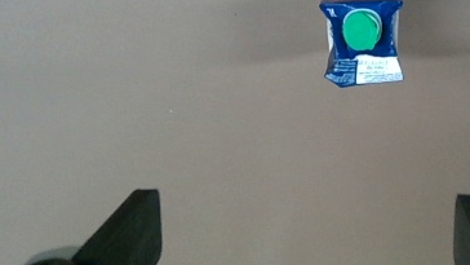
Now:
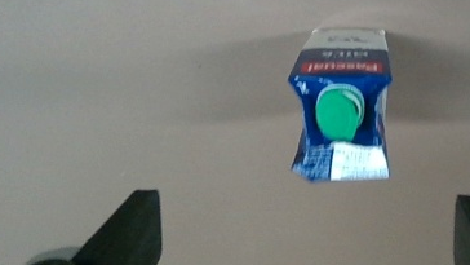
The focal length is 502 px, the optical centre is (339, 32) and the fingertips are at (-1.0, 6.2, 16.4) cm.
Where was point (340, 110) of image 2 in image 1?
[362, 26]
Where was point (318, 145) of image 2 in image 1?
[345, 58]
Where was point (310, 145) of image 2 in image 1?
[339, 58]
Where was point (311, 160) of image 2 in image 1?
[340, 69]
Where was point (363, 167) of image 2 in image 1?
[382, 72]
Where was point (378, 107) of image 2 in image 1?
[392, 26]
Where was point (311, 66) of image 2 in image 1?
out of view
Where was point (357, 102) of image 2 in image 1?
[375, 21]
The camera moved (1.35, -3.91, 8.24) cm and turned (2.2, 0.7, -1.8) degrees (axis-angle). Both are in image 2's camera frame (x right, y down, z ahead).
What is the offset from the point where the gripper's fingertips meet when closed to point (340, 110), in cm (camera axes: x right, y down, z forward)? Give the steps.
Same point in image 1: (362, 26)
Lens distortion: small
Without the rotation = (362, 26) rotated by (-2.2, -0.7, 1.8) degrees = (356, 46)
Parallax in y = 46 - 110 = -64 px
Pixels from centre = 46 - 32 = 14 px
Depth = (focal length * move down - pixels from centre * move ahead) / parallax = (502 * (-3.91) - 14 * 8.24) / (-64) = (-1962.82 - 115.36) / (-64) = -2078.18 / (-64) = 32.5 cm
Right of the camera = (x - centre x) * depth / focal length = (340 - 339) * 32.5 / 502 = 0.1 cm
Down from the camera = (y - centre y) * depth / focal length = (110 - 32) * 32.5 / 502 = 5.0 cm
From the fingertips = (right, down, depth) - fingertips = (0.1, 5.0, 32.5) - (-1.0, 6.2, 16.4) = (1.1, -1.2, 16.1) cm
Is that point where the fingertips would close? no
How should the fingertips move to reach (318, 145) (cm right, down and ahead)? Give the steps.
Same point in image 1: (345, 58)
Lens distortion: small
Without the rotation = (345, 58) rotated by (-2.2, -0.7, 1.8) degrees = (338, 77)
Parallax in y = 77 - 145 = -68 px
Pixels from centre = 77 - 32 = 45 px
Depth = (focal length * move down - pixels from centre * move ahead) / parallax = (502 * (-3.91) - 45 * 8.24) / (-68) = (-1962.82 - 370.8) / (-68) = -2333.62 / (-68) = 34.3 cm
Right of the camera = (x - centre x) * depth / focal length = (318 - 339) * 34.3 / 502 = -1.4 cm
Down from the camera = (y - centre y) * depth / focal length = (145 - 32) * 34.3 / 502 = 7.7 cm
From the fingertips = (right, down, depth) - fingertips = (-1.4, 7.7, 34.3) - (-1.0, 6.2, 16.4) = (-0.4, 1.5, 17.9) cm
Is that point where the fingertips would close? no
